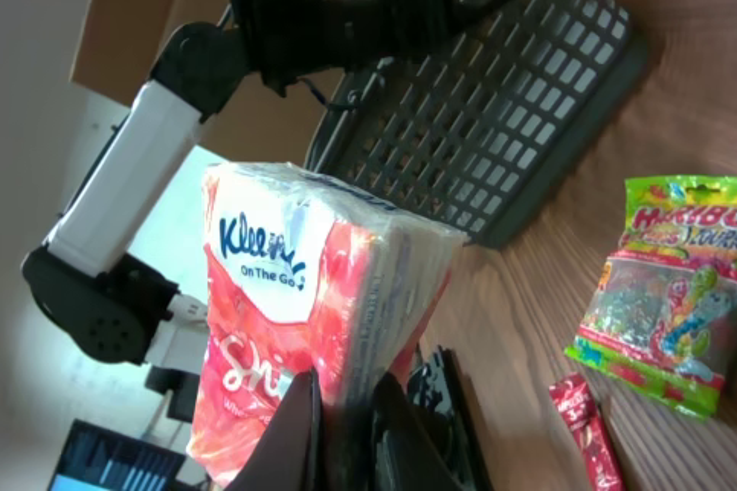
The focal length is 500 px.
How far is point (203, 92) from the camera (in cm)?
39.2
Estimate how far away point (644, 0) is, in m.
0.619
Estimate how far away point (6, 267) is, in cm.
335.1
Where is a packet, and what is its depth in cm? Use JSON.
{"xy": [678, 298], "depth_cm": 35.6}
